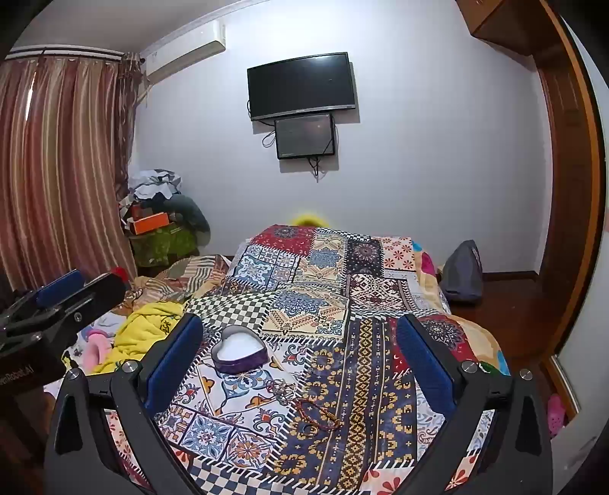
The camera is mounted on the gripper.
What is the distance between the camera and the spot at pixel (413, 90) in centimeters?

It's 116 centimetres away.

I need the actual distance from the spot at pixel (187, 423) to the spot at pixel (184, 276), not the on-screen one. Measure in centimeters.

Close to 107 centimetres.

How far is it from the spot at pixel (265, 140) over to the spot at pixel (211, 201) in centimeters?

67 centimetres or so.

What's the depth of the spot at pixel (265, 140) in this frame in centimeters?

Close to 155 centimetres.

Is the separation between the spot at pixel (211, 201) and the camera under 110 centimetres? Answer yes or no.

No.

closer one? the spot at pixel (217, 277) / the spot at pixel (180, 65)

The spot at pixel (217, 277) is closer to the camera.

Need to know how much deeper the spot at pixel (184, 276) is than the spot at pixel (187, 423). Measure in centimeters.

The spot at pixel (184, 276) sits 95 centimetres further back.

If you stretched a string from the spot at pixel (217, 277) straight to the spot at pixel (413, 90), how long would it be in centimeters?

Close to 171 centimetres.

